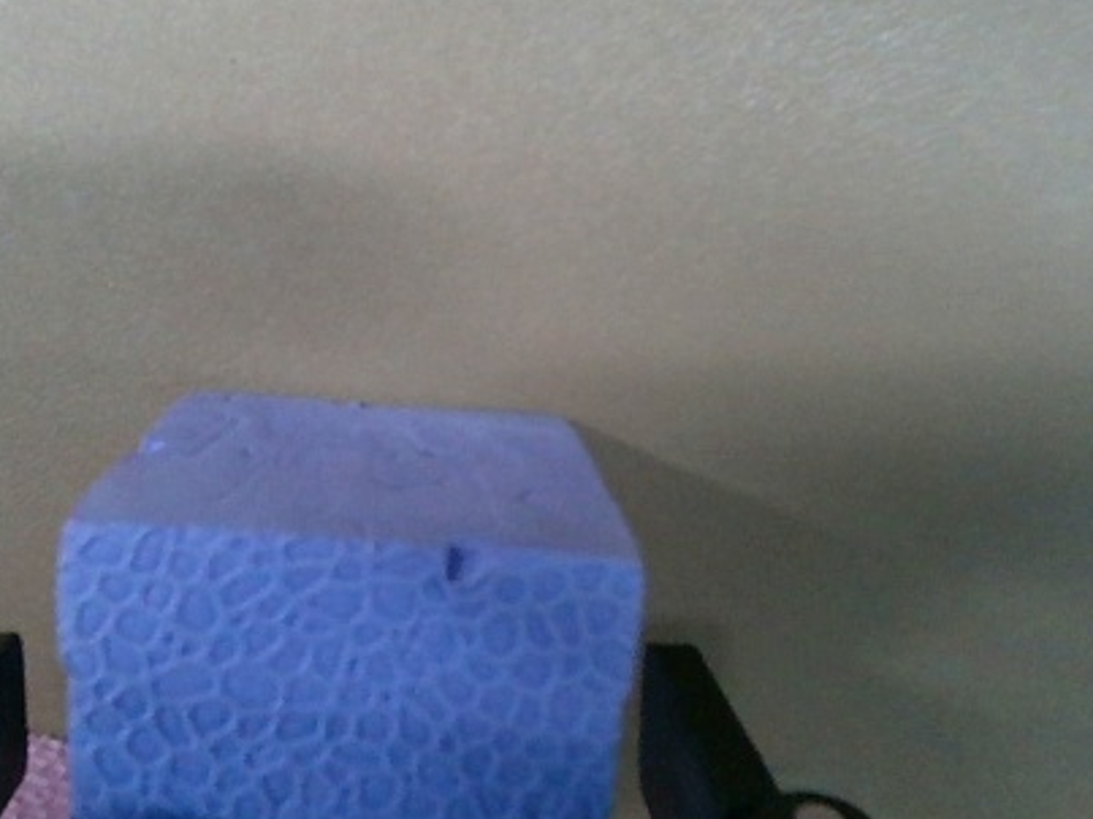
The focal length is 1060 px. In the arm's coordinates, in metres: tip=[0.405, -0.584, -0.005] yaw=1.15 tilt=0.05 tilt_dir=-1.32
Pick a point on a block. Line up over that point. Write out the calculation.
Block: pixel (348, 619)
Spot straight below the gripper: (335, 696)
Error right in the image ≈ 0.008 m
Error up in the image ≈ 0.036 m
Image right, in the arm's axes = (cos(yaw), sin(yaw)) = (cos(1.15), sin(1.15)) = (0.408, 0.913)
Image up, in the arm's axes = (-sin(yaw), cos(yaw)) = (-0.913, 0.408)
Move = error right × image right + error up × image up = 0.008 × (0.408, 0.913) + 0.036 × (-0.913, 0.408) = (-0.030, 0.022) m
Target = tip + move = (0.405, -0.584) + (-0.030, 0.022) = (0.375, -0.562) m
Distance to move = √((-0.030)² + 0.022²) = 0.037 m
Already lined up (within 0.02 m)? 0.037 ≥ 0.02, so no
